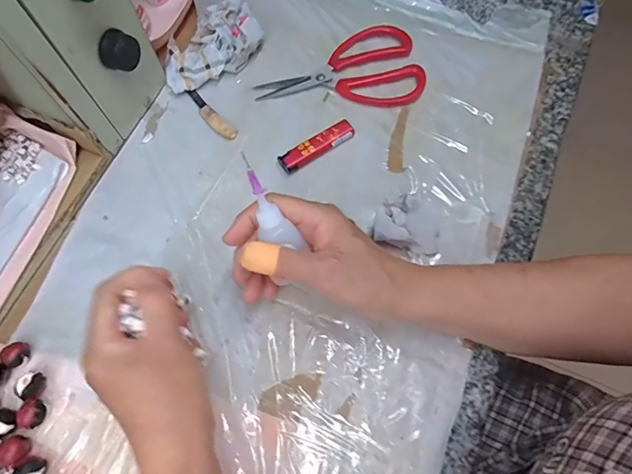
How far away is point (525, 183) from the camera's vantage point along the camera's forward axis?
1.332 feet

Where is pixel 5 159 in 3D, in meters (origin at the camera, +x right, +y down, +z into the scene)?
(-0.283, -0.070, 0.396)

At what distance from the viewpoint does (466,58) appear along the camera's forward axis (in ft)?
1.500

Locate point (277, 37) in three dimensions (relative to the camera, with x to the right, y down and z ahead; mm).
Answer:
(-41, -215, 469)

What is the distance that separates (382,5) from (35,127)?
1.235ft

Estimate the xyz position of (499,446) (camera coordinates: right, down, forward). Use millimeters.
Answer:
(164, 187, 389)

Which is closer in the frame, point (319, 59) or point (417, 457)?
point (417, 457)

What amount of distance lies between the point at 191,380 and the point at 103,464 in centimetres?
13.1

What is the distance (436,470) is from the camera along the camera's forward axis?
31.5 cm

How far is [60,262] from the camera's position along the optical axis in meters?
0.377

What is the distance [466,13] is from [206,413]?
487 millimetres

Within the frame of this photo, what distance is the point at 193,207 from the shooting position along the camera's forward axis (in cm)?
39.6

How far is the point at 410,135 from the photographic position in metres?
0.415

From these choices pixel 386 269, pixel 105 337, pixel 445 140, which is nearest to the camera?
pixel 105 337

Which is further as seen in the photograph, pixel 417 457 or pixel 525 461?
pixel 525 461

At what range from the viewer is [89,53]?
348 mm

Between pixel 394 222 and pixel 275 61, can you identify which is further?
pixel 275 61

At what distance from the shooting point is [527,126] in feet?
1.381

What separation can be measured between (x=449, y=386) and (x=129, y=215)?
0.308 m

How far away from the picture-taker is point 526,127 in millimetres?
421

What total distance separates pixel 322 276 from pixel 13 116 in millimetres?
310

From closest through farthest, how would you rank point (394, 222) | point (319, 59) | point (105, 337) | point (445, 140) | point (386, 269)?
point (105, 337), point (386, 269), point (394, 222), point (445, 140), point (319, 59)

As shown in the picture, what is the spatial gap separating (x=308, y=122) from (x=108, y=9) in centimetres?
18.9
